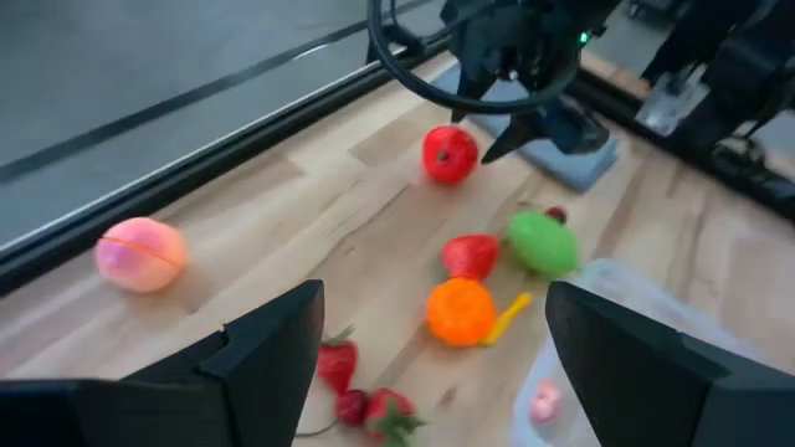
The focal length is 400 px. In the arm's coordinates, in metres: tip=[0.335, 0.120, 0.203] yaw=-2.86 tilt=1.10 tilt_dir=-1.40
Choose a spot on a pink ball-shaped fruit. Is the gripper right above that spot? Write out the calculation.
Pink ball-shaped fruit: pixel (139, 250)
Spot straight below the gripper: below the image
Offset right in the image ≈ -0.157 m
Offset up in the image ≈ 0.110 m
Image right, in the arm's axes = (cos(yaw), sin(yaw)) = (cos(-2.86), sin(-2.86)) = (-0.961, -0.278)
Image up, in the arm's axes = (-sin(yaw), cos(yaw)) = (0.278, -0.961)
Move = offset right × image right + offset up × image up = -0.157 × (-0.961, -0.278) + 0.110 × (0.278, -0.961) = (0.181, -0.062) m
Goal = tip + move = (0.335, 0.120) + (0.181, -0.062) = (0.516, 0.058) m
Distance to move = √(0.181² + (-0.062)²) = 0.191 m
Lined up (within 0.02 m)? 0.191 ≥ 0.02, so no
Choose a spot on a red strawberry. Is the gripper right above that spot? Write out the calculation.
Red strawberry: pixel (470, 252)
Spot straight below the gripper: below the image
Offset right in the image ≈ 0.080 m
Offset up in the image ≈ 0.148 m
Image right, in the arm's axes = (cos(yaw), sin(yaw)) = (cos(-2.86), sin(-2.86)) = (-0.961, -0.278)
Image up, in the arm's axes = (-sin(yaw), cos(yaw)) = (0.278, -0.961)
Move = offset right × image right + offset up × image up = 0.080 × (-0.961, -0.278) + 0.148 × (0.278, -0.961) = (-0.036, -0.164) m
Goal = tip + move = (0.335, 0.120) + (-0.036, -0.164) = (0.299, -0.044) m
Distance to move = √((-0.036)² + (-0.164)²) = 0.168 m
Lined up (within 0.02 m)? 0.168 ≥ 0.02, so no
